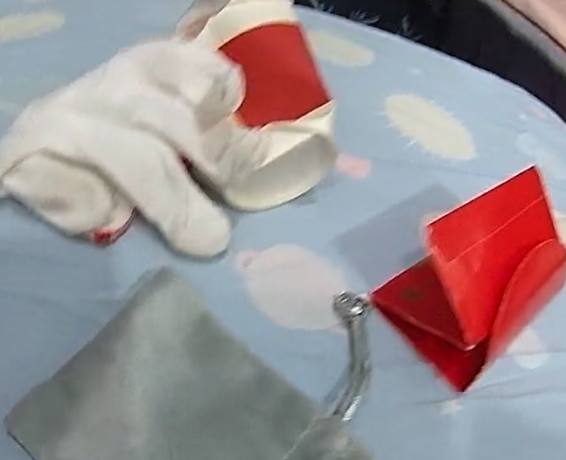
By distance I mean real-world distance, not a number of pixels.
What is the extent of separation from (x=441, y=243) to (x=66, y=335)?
12.9 centimetres

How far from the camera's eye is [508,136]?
354 millimetres

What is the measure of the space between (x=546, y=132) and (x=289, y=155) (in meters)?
0.277

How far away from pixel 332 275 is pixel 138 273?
2.97 inches

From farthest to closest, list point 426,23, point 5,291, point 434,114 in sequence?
point 426,23, point 434,114, point 5,291

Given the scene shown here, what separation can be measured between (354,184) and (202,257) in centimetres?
9.2

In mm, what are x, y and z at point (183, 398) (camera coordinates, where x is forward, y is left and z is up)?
(158, 31, -51)

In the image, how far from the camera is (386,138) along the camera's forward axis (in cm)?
29.6

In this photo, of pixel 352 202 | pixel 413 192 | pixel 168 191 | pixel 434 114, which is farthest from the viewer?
pixel 434 114

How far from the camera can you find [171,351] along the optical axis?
168 mm

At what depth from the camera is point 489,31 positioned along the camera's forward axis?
0.702 meters

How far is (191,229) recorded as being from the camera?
199mm

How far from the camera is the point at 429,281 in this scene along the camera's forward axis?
219 mm

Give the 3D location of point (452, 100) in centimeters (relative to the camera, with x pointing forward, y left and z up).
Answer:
(36.1, -11.9, 9.6)

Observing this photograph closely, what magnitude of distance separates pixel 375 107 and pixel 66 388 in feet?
0.788

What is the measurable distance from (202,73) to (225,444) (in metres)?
0.135

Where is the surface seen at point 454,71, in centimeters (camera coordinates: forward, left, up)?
(40.4, -13.5, 13.2)

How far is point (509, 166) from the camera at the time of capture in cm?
32.4

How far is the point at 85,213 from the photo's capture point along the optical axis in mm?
189

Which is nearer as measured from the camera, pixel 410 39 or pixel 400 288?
pixel 400 288

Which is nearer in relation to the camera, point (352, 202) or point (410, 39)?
point (352, 202)

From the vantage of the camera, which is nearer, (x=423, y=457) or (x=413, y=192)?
(x=423, y=457)

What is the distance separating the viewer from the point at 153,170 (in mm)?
196
